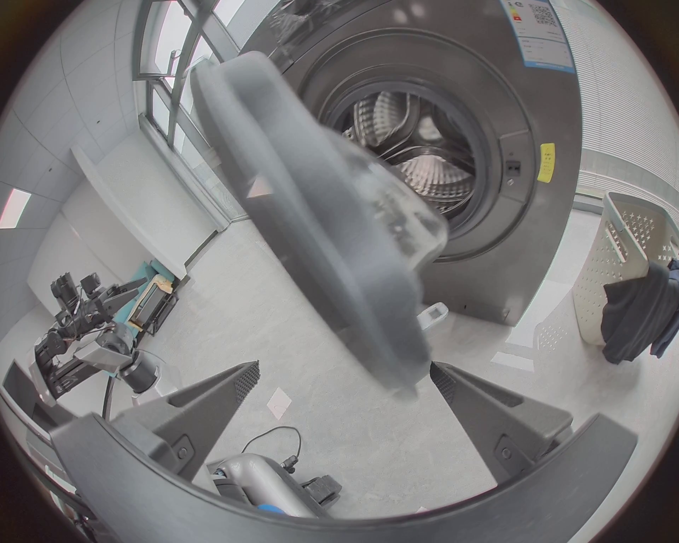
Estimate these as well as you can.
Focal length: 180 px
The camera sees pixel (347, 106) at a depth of 8.8 in.
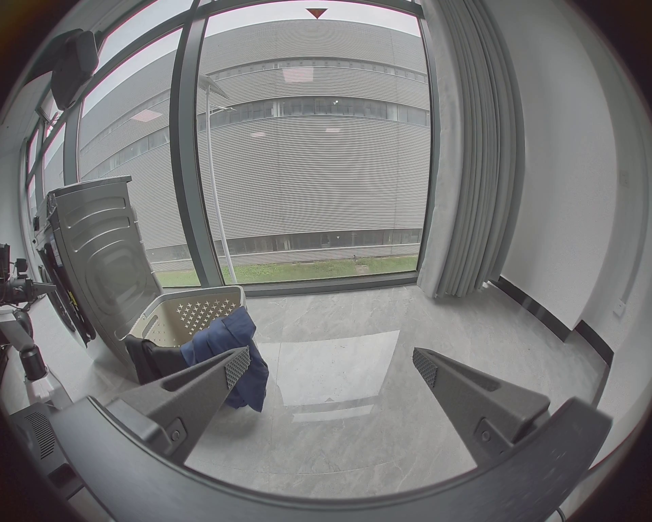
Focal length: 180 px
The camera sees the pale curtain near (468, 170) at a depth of 26.7 in.
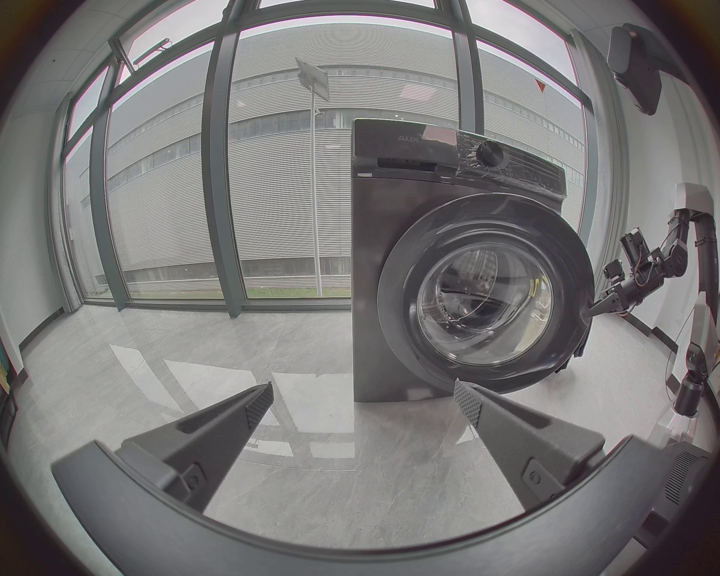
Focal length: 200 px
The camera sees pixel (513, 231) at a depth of 14.4 in.
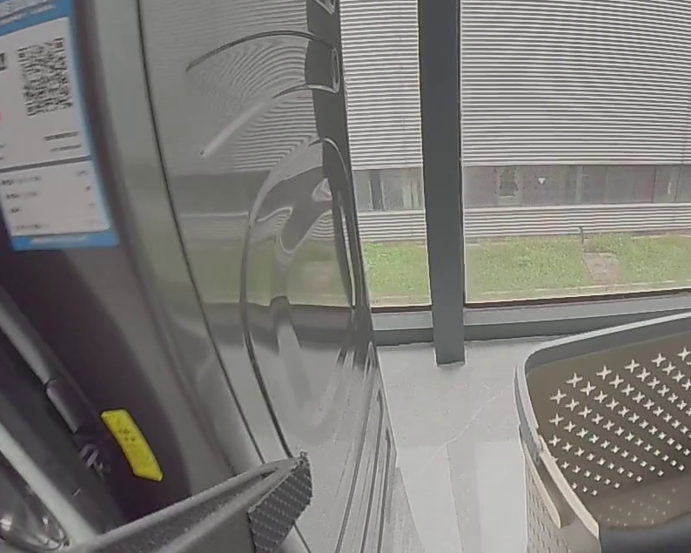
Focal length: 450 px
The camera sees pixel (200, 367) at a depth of 9.3 in.
